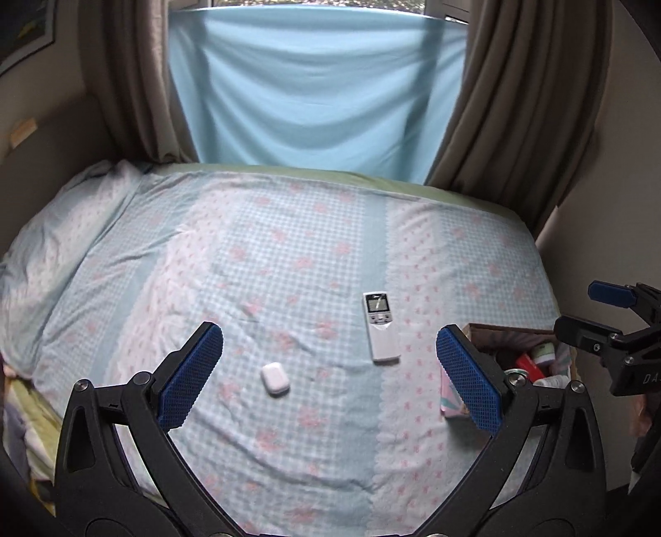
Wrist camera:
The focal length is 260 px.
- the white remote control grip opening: 6 centimeters
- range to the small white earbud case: 41 centimeters
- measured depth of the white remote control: 50 centimeters
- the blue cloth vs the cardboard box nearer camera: The cardboard box
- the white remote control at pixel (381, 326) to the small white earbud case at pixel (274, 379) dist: 24 centimeters
